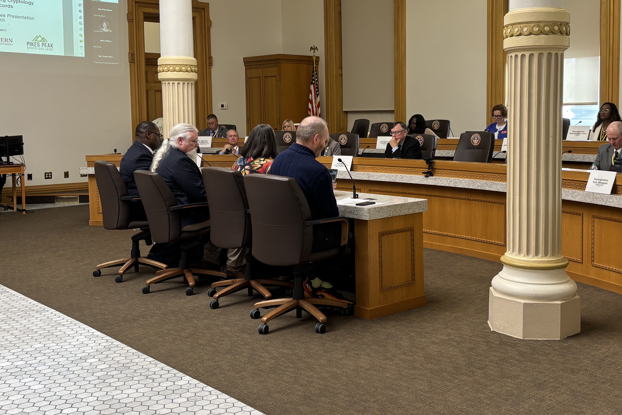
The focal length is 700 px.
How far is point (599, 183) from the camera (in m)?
4.723
